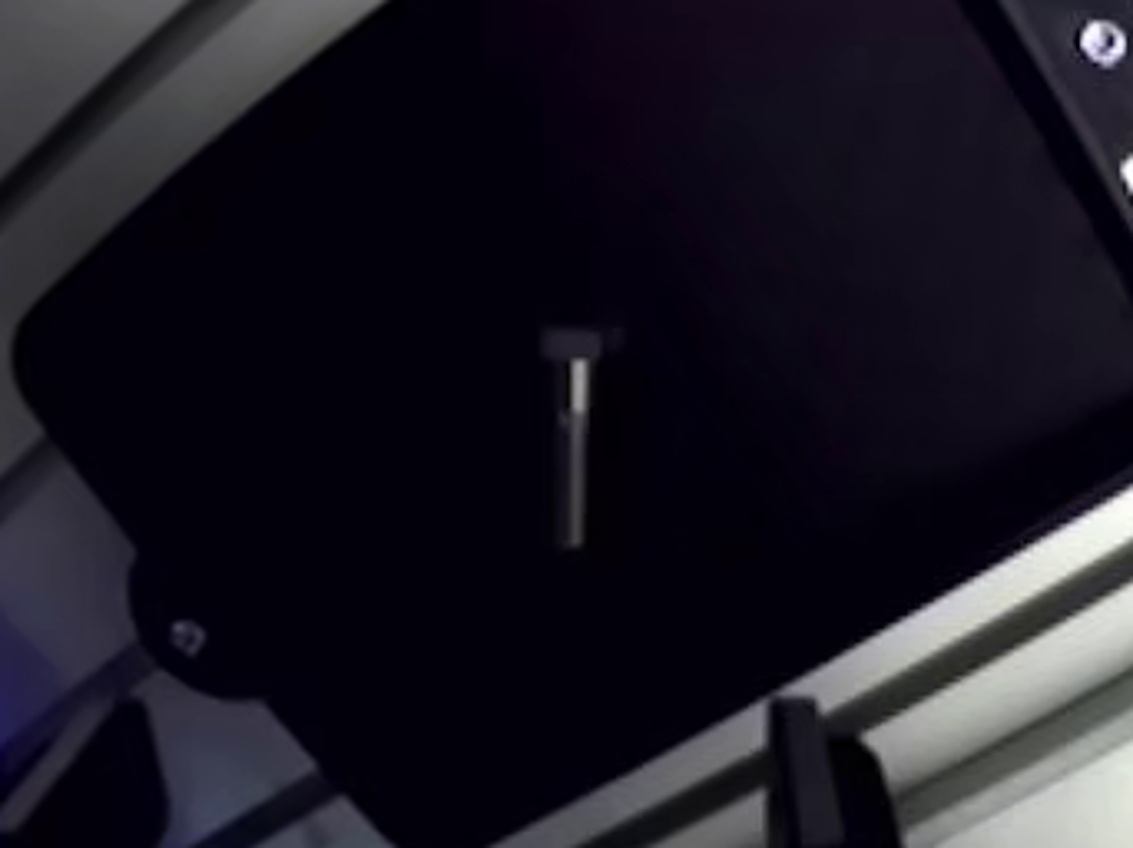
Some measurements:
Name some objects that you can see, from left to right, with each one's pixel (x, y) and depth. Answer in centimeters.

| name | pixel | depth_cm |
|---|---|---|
| metal bolt | [574, 356] | 22.4 |
| metal bolt | [1101, 41] | 20.5 |

